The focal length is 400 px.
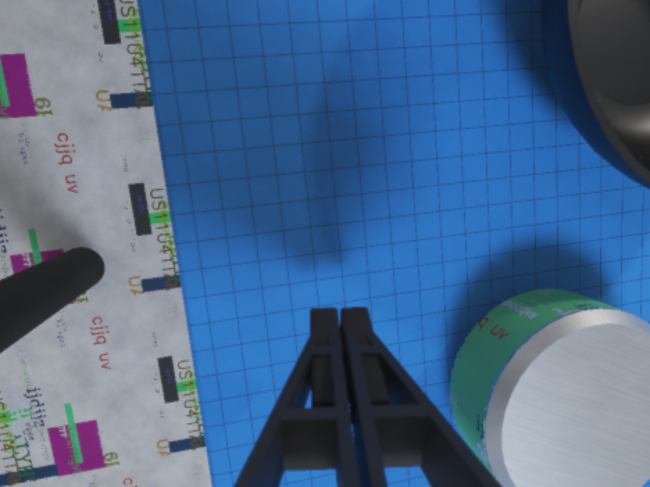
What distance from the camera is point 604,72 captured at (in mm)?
164

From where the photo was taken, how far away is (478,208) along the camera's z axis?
169mm

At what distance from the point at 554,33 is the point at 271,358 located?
0.151 meters

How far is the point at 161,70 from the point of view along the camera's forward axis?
5.38 inches

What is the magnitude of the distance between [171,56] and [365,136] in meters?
0.077

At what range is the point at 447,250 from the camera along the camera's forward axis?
169 mm

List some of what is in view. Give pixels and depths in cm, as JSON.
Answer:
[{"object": "can", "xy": [565, 400], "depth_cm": 15.0}]

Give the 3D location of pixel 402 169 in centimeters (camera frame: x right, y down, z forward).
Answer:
(3.1, -3.0, 15.9)

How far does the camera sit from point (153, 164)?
2.709 ft

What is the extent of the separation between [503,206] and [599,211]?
47 mm

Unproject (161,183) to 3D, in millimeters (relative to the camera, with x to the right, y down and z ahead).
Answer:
(-351, -130, 836)

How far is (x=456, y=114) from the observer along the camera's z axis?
0.523 feet

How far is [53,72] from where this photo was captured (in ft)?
2.495

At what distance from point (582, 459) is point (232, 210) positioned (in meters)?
0.163

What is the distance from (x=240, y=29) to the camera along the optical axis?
0.139 meters
